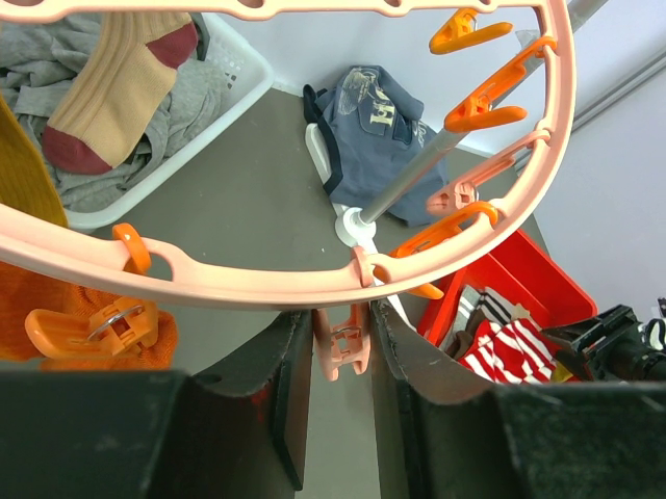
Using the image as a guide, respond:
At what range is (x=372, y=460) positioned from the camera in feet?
1.593

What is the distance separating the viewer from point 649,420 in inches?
1.22

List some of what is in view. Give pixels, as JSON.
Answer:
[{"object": "orange sock", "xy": [32, 300]}]

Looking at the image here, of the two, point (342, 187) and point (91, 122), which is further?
point (342, 187)

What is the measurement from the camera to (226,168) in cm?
56.3

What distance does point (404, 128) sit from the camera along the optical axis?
0.688 m

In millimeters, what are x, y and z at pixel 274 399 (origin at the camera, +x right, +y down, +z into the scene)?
(-11, 26, 71)

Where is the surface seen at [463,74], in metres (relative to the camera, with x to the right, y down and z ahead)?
(0.235, -0.330, 0.757)

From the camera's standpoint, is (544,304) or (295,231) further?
(544,304)

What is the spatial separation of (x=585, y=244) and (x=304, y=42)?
2.321 feet

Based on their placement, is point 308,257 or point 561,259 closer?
point 308,257

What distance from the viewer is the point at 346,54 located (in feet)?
2.235

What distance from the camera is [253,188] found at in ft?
1.876

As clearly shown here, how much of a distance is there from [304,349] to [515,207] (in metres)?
0.106

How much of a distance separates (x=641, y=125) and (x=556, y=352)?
51.6cm

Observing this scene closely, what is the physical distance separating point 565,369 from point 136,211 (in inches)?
26.79

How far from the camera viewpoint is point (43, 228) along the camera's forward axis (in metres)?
0.090

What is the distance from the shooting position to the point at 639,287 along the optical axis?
2.588 feet
